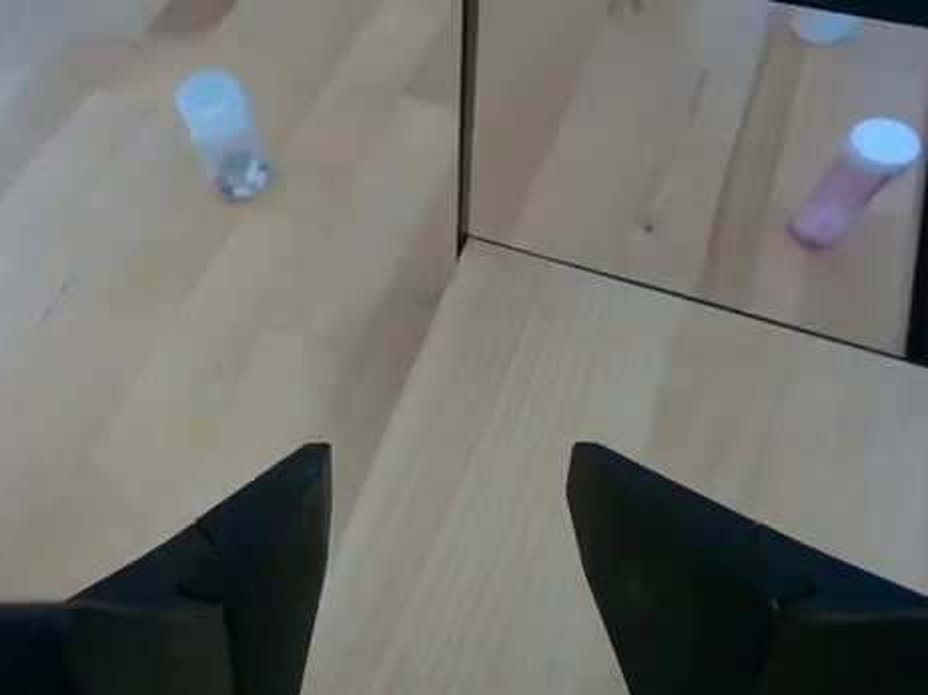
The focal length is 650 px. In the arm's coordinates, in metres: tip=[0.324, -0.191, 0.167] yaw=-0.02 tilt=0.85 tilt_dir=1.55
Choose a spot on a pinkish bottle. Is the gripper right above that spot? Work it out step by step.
Pinkish bottle: at (848, 181)
Spot straight below the gripper: (419, 604)
Error right in the picture ≈ 0.198 m
Error up in the picture ≈ 0.177 m
Picture right, in the arm's axes = (cos(yaw), sin(yaw)) = (cos(-0.02), sin(-0.02)) = (1.000, -0.020)
Picture up, in the arm's axes = (-sin(yaw), cos(yaw)) = (0.020, 1.000)
Move = error right · picture right + error up · picture up = 0.198 · (1.000, -0.020) + 0.177 · (0.020, 1.000) = (0.202, 0.173) m
Target = tip + move = (0.324, -0.191) + (0.202, 0.173) = (0.526, -0.018) m
Distance to move = √(0.202² + 0.173²) = 0.266 m
Lined up (within 0.02 m)? 0.266 ≥ 0.02, so no
